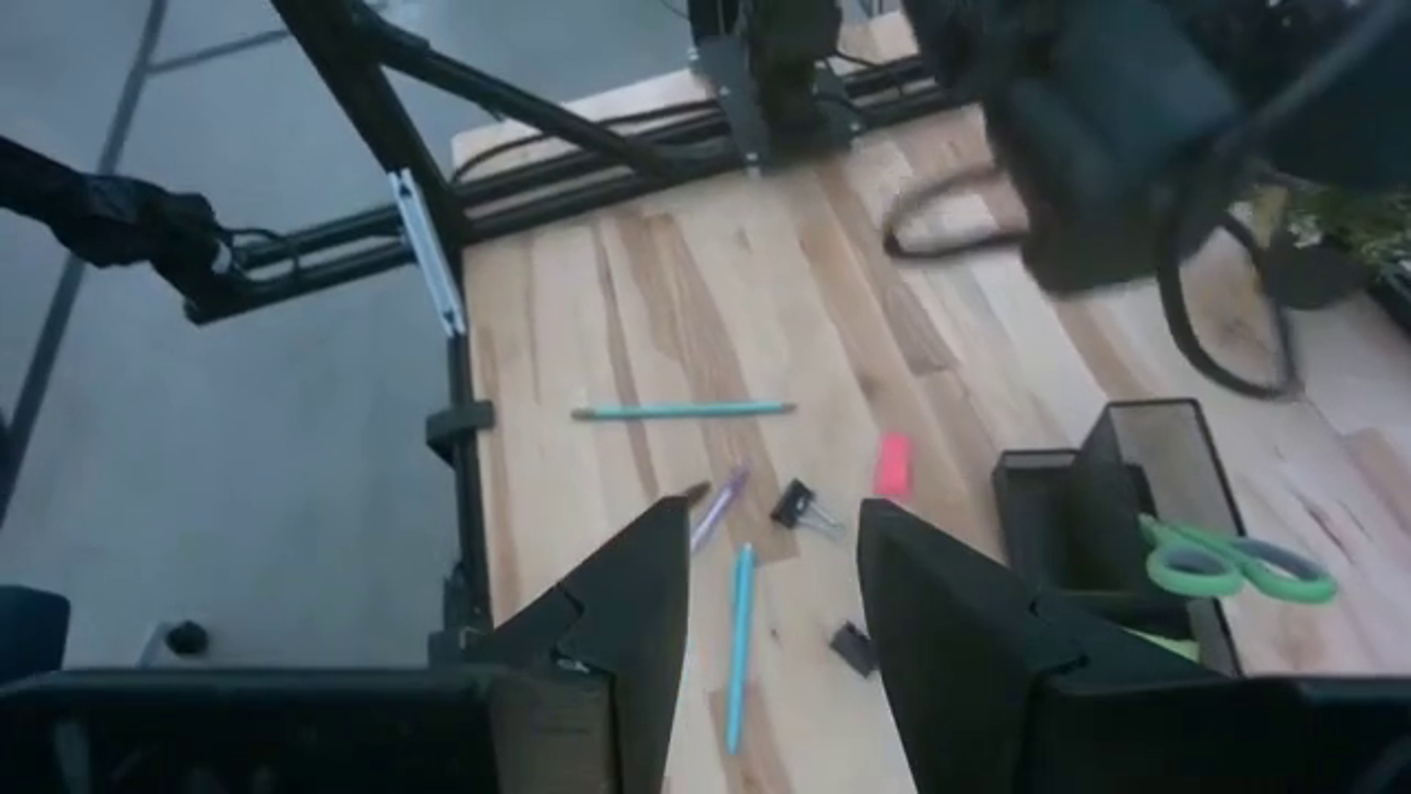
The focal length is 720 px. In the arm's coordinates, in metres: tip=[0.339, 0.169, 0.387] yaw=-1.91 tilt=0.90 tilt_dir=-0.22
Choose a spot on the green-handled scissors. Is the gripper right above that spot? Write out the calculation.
Green-handled scissors: at (1202, 563)
Going straight down, the gripper lands at: (812, 746)
Offset right in the image ≈ 0.201 m
Offset up in the image ≈ 0.072 m
Image right, in the arm's axes = (cos(yaw), sin(yaw)) = (cos(-1.91), sin(-1.91)) = (-0.333, -0.943)
Image up, in the arm's axes = (-sin(yaw), cos(yaw)) = (0.943, -0.333)
Move = offset right × image right + offset up × image up = 0.201 × (-0.333, -0.943) + 0.072 × (0.943, -0.333) = (0.001, -0.214) m
Goal = tip + move = (0.339, 0.169) + (0.001, -0.214) = (0.340, -0.045) m
Length of the move = √(0.001² + (-0.214)²) = 0.214 m
Lined up (within 0.02 m)? 0.214 ≥ 0.02, so no
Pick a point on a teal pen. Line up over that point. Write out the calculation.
Teal pen: at (746, 550)
Going straight down, the gripper lands at: (812, 746)
Offset right in the image ≈ -0.040 m
Offset up in the image ≈ 0.131 m
Image right, in the arm's axes = (cos(yaw), sin(yaw)) = (cos(-1.91), sin(-1.91)) = (-0.333, -0.943)
Image up, in the arm's axes = (-sin(yaw), cos(yaw)) = (0.943, -0.333)
Move = offset right × image right + offset up × image up = -0.040 × (-0.333, -0.943) + 0.131 × (0.943, -0.333) = (0.137, -0.006) m
Goal = tip + move = (0.339, 0.169) + (0.137, -0.006) = (0.476, 0.163) m
Length of the move = √(0.137² + (-0.006)²) = 0.137 m
Lined up before the move (within 0.02 m)? 0.137 ≥ 0.02, so no
